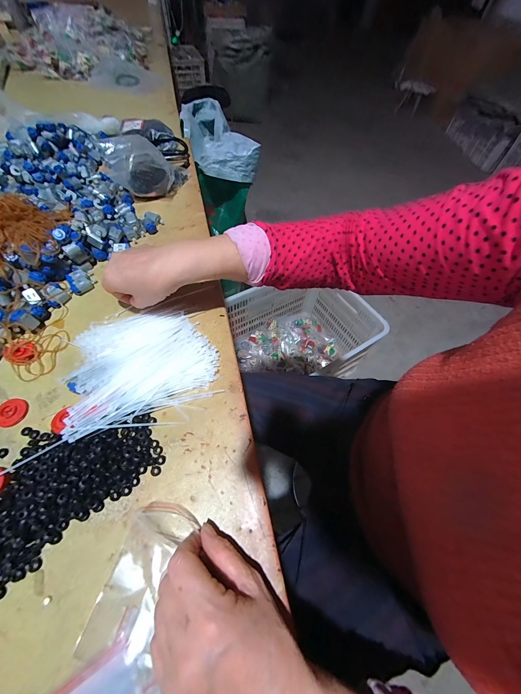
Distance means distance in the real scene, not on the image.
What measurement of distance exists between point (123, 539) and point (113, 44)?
151.2 centimetres

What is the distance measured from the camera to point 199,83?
66.24 inches

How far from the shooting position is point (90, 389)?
29.4 cm

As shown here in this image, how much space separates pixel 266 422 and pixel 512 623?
1.244 ft

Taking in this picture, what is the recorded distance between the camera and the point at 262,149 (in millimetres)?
2313

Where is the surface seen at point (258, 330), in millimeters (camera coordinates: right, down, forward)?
(-11, -73, 1152)

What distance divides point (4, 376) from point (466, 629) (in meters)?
0.514

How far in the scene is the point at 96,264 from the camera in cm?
41.8

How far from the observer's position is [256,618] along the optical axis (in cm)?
17.7

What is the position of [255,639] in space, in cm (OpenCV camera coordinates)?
(-0.3, 19.4, 16.7)

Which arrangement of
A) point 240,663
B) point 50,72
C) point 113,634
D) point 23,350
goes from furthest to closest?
1. point 50,72
2. point 23,350
3. point 113,634
4. point 240,663

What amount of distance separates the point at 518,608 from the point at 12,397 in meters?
0.493

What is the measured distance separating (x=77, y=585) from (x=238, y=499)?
0.499 feet

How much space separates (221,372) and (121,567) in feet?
0.683

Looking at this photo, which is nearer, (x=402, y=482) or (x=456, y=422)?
(x=456, y=422)

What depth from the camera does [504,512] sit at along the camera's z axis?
17.0cm

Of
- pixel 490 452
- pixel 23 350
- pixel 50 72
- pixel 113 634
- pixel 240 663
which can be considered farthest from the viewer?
pixel 50 72

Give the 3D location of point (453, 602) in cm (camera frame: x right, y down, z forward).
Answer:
(14.5, 19.3, 19.0)

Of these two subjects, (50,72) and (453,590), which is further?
(50,72)

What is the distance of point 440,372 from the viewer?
24.7 cm

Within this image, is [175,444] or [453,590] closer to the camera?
[453,590]

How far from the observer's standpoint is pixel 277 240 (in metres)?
0.299

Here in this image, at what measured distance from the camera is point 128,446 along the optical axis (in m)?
0.269
